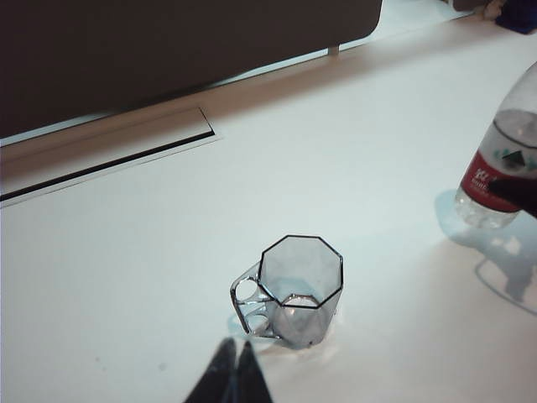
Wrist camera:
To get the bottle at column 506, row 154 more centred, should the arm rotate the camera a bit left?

no

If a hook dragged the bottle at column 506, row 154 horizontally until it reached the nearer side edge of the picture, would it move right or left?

right

